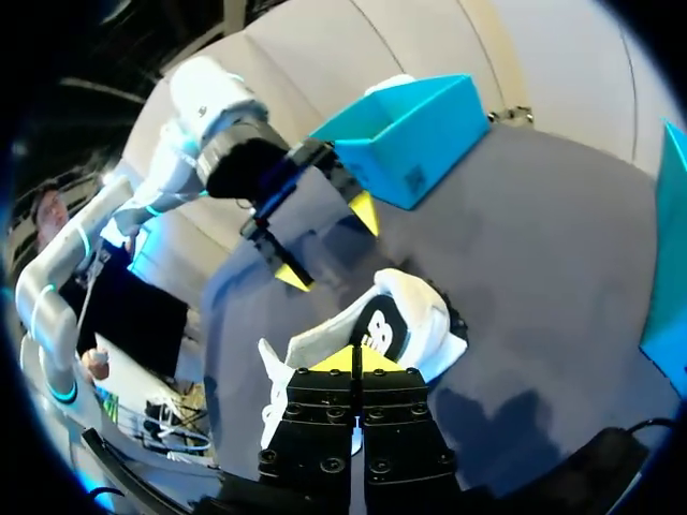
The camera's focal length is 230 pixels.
(1) Compare point column 462, row 267 with point column 336, row 295: which one is closer to the camera?
Solution: Point column 462, row 267 is the nearer one.
(2) hey which is further back, point column 472, row 330 or point column 403, row 247
Solution: Point column 403, row 247, I'd say.
(3) Length of the straight line joining point column 336, row 295 and point column 472, row 330 in millimetres?
Solution: About 213 mm apart.
